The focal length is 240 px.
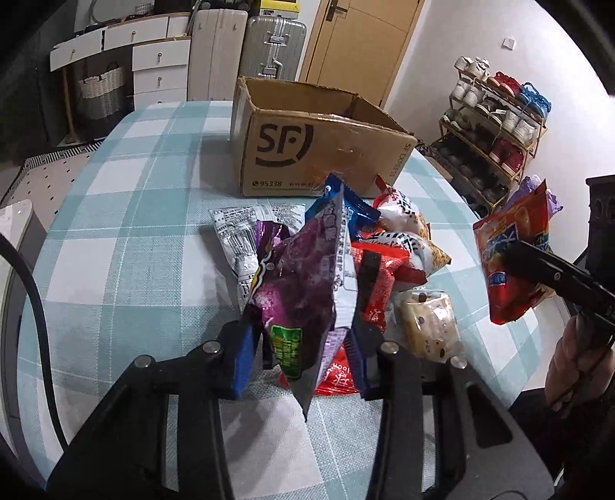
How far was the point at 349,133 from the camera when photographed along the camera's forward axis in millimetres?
252

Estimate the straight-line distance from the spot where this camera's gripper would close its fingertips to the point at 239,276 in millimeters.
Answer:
86

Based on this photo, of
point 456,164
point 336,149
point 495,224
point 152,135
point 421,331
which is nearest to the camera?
point 495,224

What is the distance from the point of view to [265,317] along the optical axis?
3.87 inches

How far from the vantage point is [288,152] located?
9.99 inches

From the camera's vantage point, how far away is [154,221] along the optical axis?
0.229 m

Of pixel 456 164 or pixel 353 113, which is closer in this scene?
pixel 353 113

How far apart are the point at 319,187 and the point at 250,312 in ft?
0.780

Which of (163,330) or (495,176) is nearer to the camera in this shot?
(163,330)

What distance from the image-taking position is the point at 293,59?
120.5cm

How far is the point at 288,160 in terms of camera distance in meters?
0.263

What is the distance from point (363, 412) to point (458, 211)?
43.0 centimetres

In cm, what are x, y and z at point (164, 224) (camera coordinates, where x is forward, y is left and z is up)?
(23.0, 15.3, 2.1)

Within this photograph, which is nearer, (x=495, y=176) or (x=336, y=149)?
(x=336, y=149)

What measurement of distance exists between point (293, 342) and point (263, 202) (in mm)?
220

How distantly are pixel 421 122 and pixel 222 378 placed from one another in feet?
8.551

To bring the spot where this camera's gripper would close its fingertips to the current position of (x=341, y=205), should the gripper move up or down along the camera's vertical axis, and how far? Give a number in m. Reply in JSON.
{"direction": "up", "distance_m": 0.049}

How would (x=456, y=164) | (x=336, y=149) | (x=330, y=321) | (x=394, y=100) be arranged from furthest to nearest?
(x=394, y=100), (x=456, y=164), (x=336, y=149), (x=330, y=321)

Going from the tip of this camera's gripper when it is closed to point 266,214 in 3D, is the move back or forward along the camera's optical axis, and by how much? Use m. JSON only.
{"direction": "forward", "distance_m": 0.082}

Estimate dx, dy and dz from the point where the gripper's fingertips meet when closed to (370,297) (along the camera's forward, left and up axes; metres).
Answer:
(0.039, -0.052, -0.006)

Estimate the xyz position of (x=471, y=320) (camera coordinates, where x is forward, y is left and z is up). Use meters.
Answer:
(0.230, -0.214, -0.098)

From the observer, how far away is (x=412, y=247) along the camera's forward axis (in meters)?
0.197

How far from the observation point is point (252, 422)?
0.133 metres

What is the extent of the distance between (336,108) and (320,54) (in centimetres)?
194.9

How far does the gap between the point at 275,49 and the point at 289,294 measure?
5.371 ft

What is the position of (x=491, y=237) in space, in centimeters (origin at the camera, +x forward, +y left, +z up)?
(13.0, -13.5, 0.3)

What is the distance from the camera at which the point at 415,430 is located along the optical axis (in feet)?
0.131
